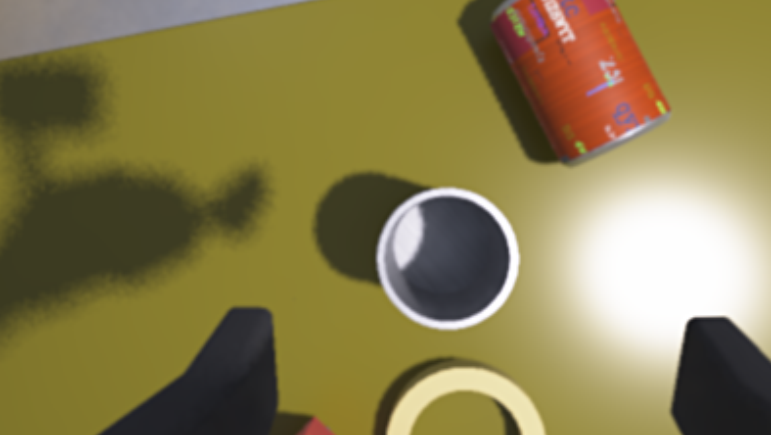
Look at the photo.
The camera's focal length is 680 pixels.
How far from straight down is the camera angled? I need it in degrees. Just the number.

3

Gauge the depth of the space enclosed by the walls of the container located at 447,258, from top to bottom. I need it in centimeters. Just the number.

11.1

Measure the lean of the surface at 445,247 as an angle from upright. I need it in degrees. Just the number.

90

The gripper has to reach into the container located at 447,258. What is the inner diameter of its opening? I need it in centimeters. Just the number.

6.7

